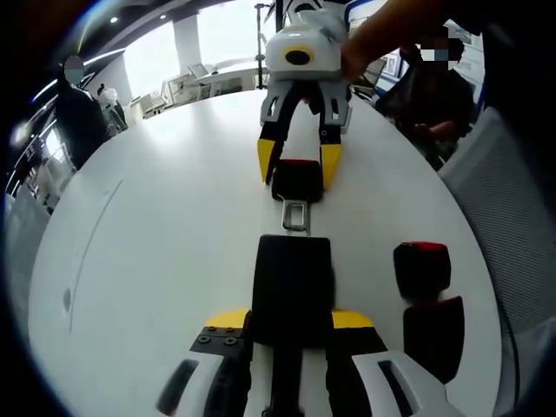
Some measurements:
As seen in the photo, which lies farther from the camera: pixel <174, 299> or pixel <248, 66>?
pixel <248, 66>
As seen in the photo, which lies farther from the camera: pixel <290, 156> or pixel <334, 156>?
pixel <290, 156>
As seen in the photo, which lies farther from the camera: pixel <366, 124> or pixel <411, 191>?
pixel <366, 124>
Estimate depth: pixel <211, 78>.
approximately 1.348 m
